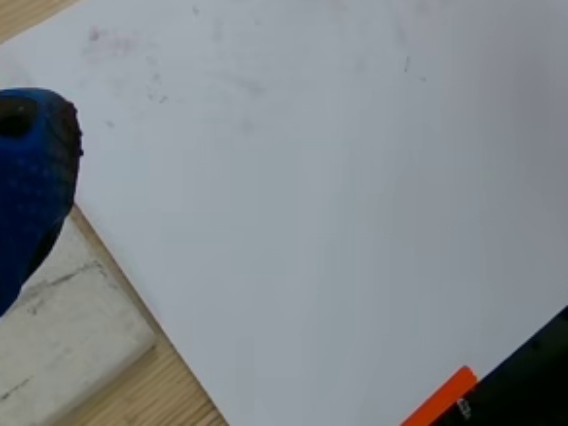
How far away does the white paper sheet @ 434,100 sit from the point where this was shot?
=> 304 millimeters
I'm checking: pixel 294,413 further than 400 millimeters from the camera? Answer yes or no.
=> No
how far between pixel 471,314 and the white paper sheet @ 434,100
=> 86 millimeters
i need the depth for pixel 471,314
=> 282 millimeters
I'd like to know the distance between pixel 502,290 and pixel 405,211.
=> 46 millimeters
